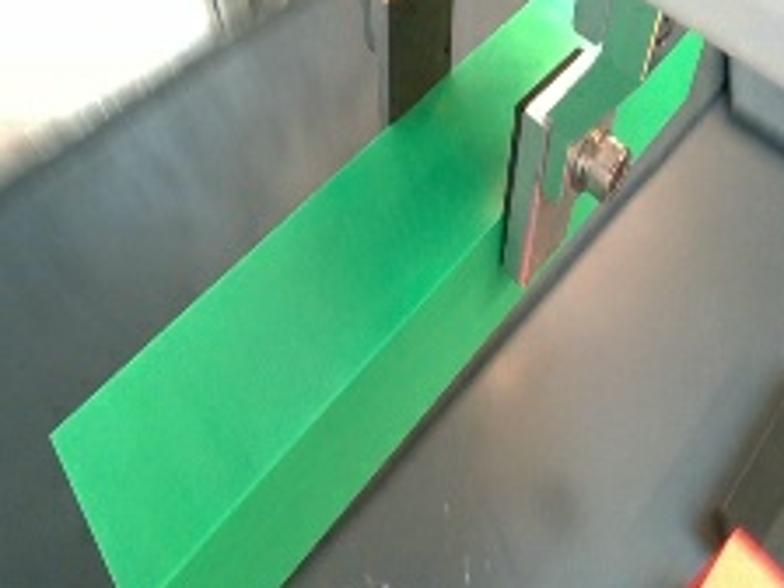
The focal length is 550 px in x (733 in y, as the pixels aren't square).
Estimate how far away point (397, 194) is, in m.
0.150
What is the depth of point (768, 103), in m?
0.457
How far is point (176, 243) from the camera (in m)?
0.280
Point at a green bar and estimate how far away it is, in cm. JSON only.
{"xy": [215, 460], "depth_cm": 11.6}
